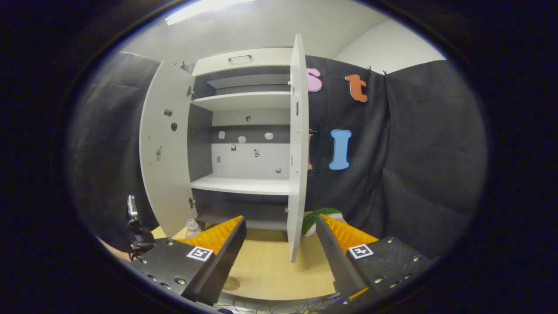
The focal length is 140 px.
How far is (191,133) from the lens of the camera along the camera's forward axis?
0.587 m

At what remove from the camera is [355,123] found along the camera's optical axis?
35.26 inches

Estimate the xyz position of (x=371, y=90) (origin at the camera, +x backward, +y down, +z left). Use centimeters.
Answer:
(-82.6, -64.5, -75.2)

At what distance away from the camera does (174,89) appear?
378mm

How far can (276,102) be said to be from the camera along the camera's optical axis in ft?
2.130

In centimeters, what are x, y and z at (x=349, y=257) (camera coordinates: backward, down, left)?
(-6.1, 7.3, -4.6)

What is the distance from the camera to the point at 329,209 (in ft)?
2.770

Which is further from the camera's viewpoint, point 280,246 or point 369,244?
point 280,246

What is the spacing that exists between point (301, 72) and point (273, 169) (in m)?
0.675

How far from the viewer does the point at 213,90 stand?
73.5 cm

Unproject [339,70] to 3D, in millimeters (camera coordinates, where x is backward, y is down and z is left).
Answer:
(-807, -801, -472)

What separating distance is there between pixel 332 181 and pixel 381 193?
20.63 inches

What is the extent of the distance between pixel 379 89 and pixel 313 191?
1145mm

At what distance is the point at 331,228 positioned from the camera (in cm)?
11.2

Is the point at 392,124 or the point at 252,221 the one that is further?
the point at 392,124

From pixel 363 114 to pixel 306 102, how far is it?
875 mm

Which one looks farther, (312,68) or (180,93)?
(312,68)

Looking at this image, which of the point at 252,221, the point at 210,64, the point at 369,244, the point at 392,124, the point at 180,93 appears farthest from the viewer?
the point at 392,124

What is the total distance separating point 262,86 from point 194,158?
0.640 meters

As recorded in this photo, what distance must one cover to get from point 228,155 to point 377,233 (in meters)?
1.500

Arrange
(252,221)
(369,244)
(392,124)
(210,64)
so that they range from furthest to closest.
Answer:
(392,124) > (252,221) > (210,64) > (369,244)

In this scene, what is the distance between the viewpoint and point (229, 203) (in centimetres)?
90.0

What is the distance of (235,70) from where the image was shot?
53.2 centimetres
